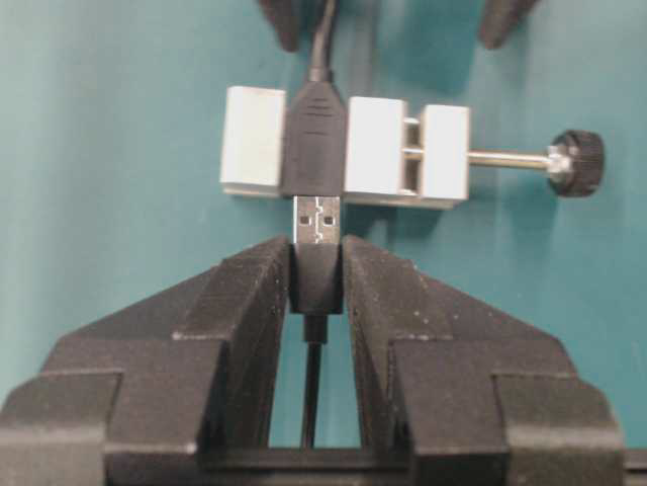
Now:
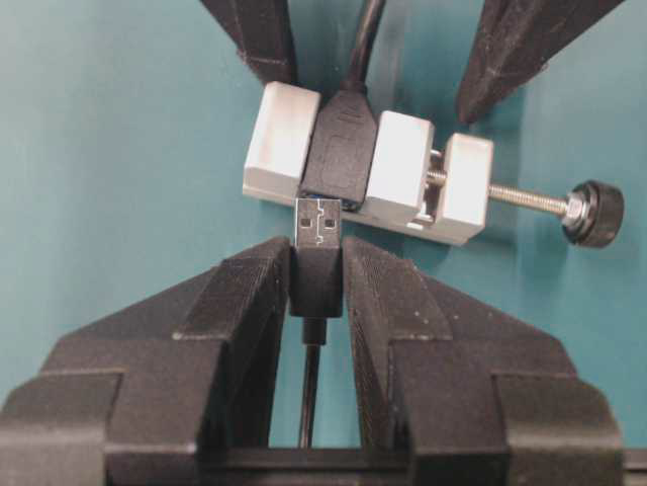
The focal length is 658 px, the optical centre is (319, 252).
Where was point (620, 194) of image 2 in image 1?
[600, 142]
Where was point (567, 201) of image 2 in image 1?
[548, 156]
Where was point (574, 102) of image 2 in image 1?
[554, 62]
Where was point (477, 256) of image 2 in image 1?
[464, 218]
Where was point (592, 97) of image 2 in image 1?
[572, 56]
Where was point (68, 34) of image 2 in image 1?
out of view
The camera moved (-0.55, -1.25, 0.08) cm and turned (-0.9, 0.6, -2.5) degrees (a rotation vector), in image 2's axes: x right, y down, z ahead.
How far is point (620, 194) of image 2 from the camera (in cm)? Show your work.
Match in image 1: (600, 142)
Lens distortion: small
Corrected for the turn = (600, 142) rotated by (0.9, -0.6, 2.5) degrees = (597, 144)
Shift in y = 144 - 194 = -50 px
Pixels from centre = 144 - 252 = -108 px
Depth = (focal length · move down - pixels from centre · move ahead) / shift = (658 · (-1.25) - (-108) · 0.08) / (-50) = (-822.5 - (-8.64)) / (-50) = -813.86 / (-50) = 16.3 cm
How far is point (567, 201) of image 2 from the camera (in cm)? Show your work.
Match in image 1: (548, 156)
Lens distortion: small
Corrected for the turn = (548, 156) rotated by (0.9, -0.6, 2.5) degrees = (545, 156)
Shift in y = 156 - 201 = -45 px
Pixels from centre = 156 - 252 = -96 px
Depth = (focal length · move down - pixels from centre · move ahead) / shift = (658 · (-1.25) - (-96) · 0.08) / (-45) = (-822.5 - (-7.68)) / (-45) = -814.82 / (-45) = 18.1 cm
